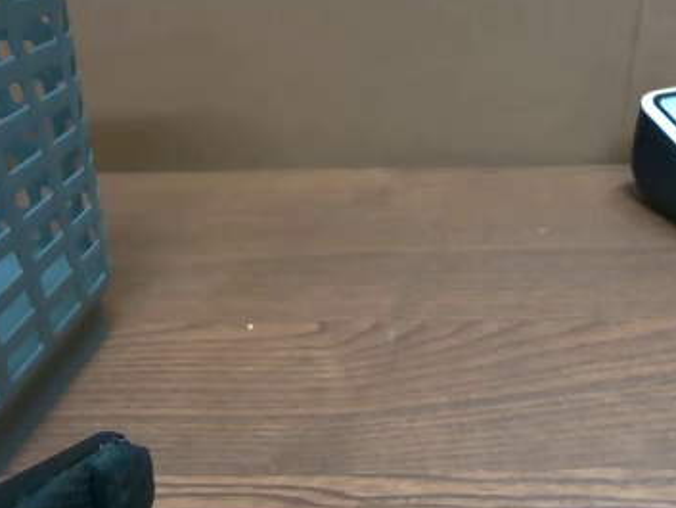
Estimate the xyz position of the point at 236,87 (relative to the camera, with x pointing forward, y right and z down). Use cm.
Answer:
(63.3, -9.6, -16.4)

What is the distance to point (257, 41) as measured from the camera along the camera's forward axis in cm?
60.4

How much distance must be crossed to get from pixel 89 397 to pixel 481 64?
1.387 ft

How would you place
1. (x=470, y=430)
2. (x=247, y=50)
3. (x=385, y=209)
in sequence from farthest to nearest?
(x=247, y=50) > (x=385, y=209) > (x=470, y=430)

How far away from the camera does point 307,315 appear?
42.1 centimetres

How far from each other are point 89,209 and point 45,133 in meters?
0.060

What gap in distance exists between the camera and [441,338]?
0.384 m

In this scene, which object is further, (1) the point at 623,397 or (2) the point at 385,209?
(2) the point at 385,209

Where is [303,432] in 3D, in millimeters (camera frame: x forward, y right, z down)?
(333, -16, 93)

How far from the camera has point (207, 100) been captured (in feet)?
2.120

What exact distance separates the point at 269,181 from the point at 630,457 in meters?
0.428

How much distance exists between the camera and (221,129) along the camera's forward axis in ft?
2.163

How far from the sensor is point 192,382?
0.378 m

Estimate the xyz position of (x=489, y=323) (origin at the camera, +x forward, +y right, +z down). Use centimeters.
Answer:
(39.2, 9.8, 4.4)

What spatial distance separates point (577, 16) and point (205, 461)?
0.468m

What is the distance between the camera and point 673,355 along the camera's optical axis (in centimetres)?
34.3

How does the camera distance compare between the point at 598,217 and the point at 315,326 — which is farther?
the point at 598,217

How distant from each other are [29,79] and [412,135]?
1.237 ft

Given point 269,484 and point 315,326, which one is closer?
point 269,484

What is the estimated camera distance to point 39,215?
12.99 inches

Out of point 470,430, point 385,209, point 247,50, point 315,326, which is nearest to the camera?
point 470,430

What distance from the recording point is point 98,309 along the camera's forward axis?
443mm

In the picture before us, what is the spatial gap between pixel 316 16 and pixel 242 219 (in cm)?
20.1
